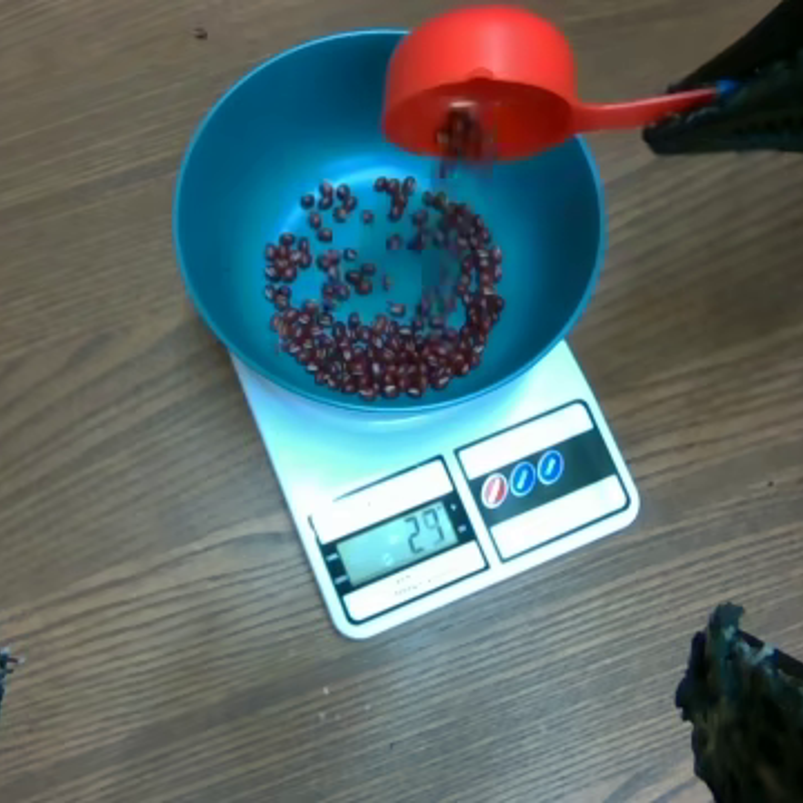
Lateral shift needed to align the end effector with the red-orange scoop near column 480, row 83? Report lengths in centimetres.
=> right 3.8 cm
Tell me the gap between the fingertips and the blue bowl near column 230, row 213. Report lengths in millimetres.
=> 255 mm
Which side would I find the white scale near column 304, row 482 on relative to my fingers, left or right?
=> left
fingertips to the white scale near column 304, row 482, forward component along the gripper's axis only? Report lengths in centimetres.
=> 21.1 cm
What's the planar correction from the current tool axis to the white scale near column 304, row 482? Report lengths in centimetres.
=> left 2.2 cm and down 10.6 cm
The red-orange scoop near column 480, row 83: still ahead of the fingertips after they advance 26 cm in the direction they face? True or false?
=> false
